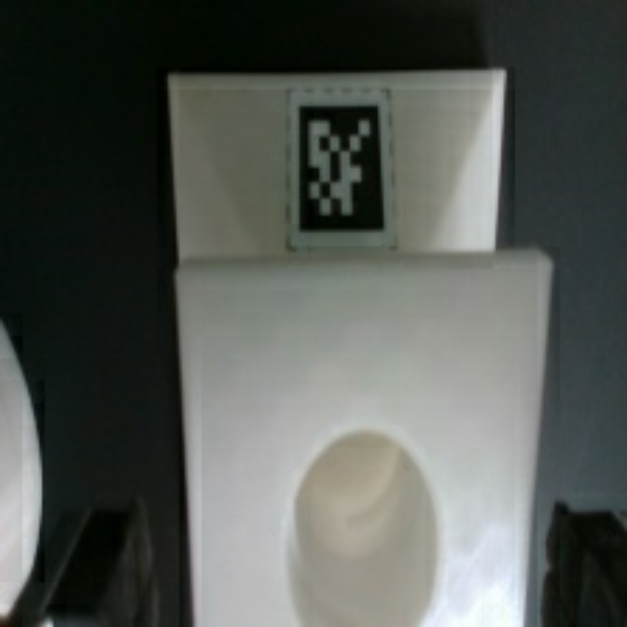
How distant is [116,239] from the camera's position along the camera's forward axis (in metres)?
0.129

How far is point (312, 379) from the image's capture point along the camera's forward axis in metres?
0.070

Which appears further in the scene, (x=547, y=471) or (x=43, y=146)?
(x=547, y=471)

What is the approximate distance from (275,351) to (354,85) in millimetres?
61

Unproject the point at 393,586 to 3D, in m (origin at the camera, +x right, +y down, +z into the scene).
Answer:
(0.014, 0.029, 0.083)

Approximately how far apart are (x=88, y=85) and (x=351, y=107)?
73mm

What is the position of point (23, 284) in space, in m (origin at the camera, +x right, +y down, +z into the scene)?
(-0.086, -0.004, 0.130)

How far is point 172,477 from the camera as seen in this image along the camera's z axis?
0.141 m

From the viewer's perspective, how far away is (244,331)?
0.068 m

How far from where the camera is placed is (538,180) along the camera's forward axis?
0.427 ft

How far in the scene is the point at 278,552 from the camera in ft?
0.244

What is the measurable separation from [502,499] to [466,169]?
62mm

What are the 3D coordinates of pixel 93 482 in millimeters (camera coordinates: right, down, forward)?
(-71, 31, 140)

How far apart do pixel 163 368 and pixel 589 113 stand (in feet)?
0.434

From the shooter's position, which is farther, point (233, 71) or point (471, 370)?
point (233, 71)

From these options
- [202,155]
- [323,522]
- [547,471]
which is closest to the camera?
[323,522]

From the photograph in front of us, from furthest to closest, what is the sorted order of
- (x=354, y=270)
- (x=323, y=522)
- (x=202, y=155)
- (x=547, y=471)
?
(x=547, y=471), (x=202, y=155), (x=323, y=522), (x=354, y=270)

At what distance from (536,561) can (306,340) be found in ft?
0.394

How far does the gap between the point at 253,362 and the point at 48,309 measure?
9.3cm

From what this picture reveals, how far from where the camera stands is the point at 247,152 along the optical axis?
116 mm

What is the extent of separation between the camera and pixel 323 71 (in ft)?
0.405

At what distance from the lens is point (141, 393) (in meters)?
0.136

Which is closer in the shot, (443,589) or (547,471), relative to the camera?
(443,589)
